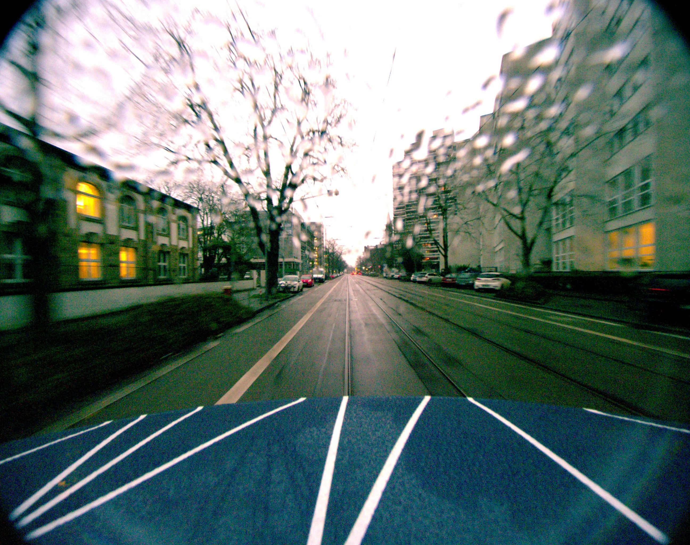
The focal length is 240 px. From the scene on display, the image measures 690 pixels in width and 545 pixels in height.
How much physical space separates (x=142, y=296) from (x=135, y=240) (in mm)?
9675

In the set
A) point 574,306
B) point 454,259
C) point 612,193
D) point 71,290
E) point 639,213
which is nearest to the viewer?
point 574,306

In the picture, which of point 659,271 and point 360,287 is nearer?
point 659,271

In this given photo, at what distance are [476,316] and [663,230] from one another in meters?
13.7

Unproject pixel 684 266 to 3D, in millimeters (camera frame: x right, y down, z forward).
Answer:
(17995, -463, 12904)

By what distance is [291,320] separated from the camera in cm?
903

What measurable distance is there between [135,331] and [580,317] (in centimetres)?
1368

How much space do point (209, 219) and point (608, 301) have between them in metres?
44.9

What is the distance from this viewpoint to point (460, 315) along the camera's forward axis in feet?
29.7

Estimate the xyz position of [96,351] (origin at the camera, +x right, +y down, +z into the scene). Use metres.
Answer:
(-4.47, 1.36, 4.34)

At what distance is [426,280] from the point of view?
29.9 metres

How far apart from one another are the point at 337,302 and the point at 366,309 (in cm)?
286

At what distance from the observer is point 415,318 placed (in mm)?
8683

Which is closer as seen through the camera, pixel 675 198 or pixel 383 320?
pixel 383 320

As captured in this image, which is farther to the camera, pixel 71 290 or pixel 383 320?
pixel 71 290

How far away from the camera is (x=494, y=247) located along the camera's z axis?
122 ft

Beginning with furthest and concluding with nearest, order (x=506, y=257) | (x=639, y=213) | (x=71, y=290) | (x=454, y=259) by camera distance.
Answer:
1. (x=454, y=259)
2. (x=506, y=257)
3. (x=639, y=213)
4. (x=71, y=290)

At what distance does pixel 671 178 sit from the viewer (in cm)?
1306

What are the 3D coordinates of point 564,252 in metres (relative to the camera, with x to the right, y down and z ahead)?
(22.53, -2.36, 25.06)

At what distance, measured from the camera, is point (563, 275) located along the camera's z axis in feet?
60.7

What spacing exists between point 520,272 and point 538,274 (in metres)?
2.35

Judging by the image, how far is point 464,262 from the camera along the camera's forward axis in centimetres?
4556

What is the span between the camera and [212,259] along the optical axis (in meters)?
28.8
